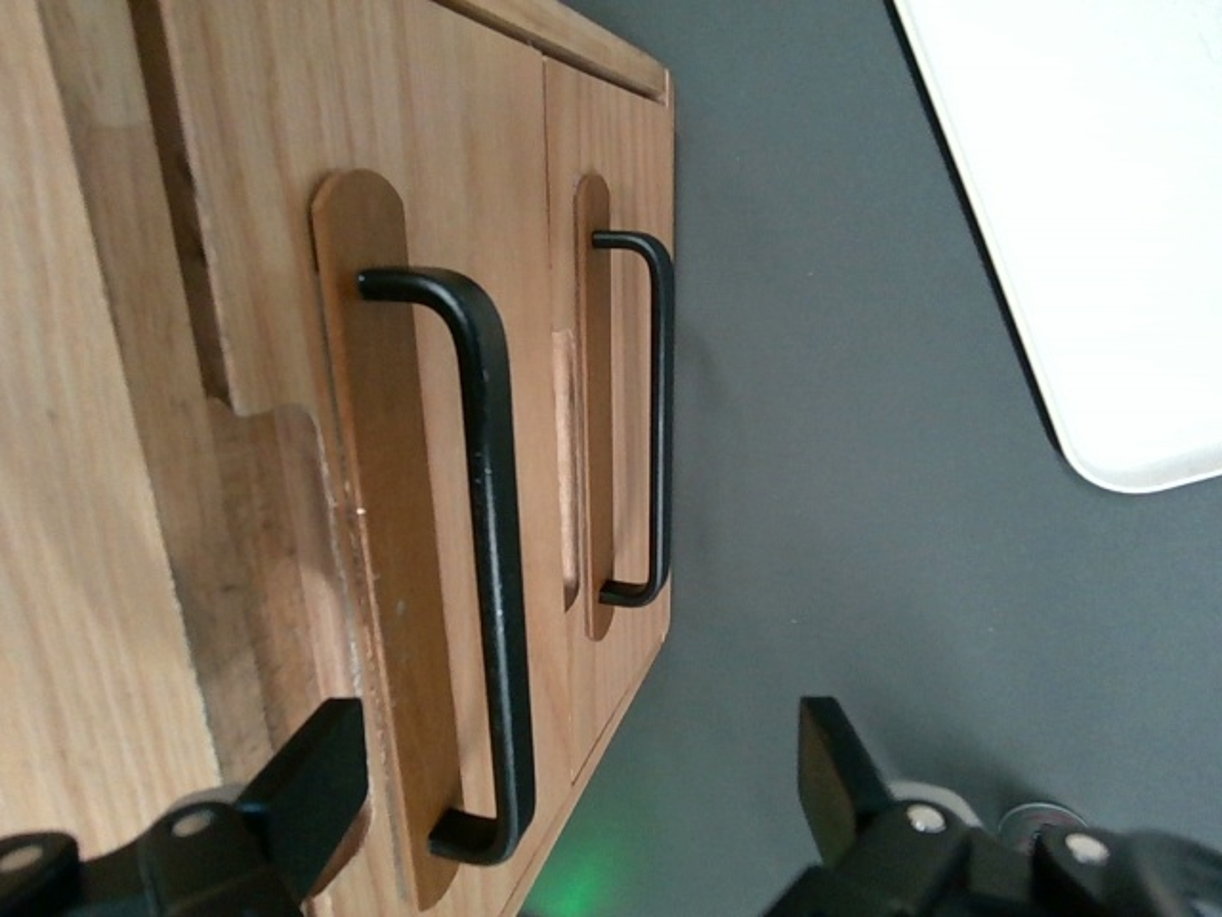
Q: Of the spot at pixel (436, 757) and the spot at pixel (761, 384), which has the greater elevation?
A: the spot at pixel (436, 757)
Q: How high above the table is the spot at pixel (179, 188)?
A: ~32.3 cm
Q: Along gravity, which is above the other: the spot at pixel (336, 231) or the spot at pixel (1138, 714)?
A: the spot at pixel (336, 231)
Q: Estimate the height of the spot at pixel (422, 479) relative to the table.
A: ~26.8 cm
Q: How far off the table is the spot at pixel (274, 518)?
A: ~31.4 cm
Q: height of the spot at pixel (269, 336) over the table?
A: ~31.0 cm
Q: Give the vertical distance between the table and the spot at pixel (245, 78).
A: ~30.5 cm
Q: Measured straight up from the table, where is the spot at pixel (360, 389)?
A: ~28.9 cm
